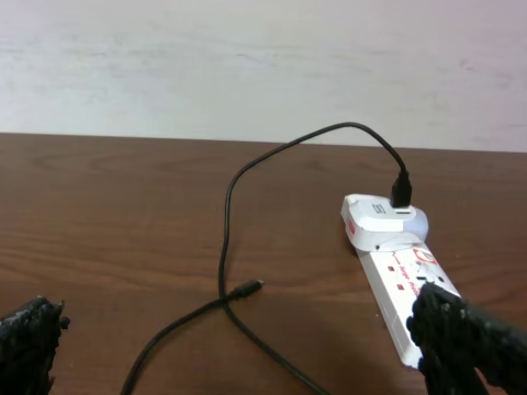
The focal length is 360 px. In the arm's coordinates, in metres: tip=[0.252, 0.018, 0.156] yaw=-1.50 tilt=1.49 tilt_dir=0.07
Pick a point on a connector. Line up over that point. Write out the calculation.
Connector: at (401, 191)
Spot straight below the gripper: below the image
Error right in the image ~ 0.163 m
Error up in the image ~ 0.225 m
Image right, in the arm's axes = (cos(yaw), sin(yaw)) = (cos(-1.50), sin(-1.50)) = (0.071, -0.997)
Image up, in the arm's axes = (-sin(yaw), cos(yaw)) = (0.997, 0.071)
Move = error right * image right + error up * image up = 0.163 * (0.071, -0.997) + 0.225 * (0.997, 0.071) = (0.236, -0.147) m
Target = tip + move = (0.252, 0.018) + (0.236, -0.147) = (0.488, -0.129) m
Distance to move = sqrt(0.236**2 + (-0.147)**2) = 0.278 m
Lined up to begin with (within 0.02 m)? 0.278 >= 0.02, so no
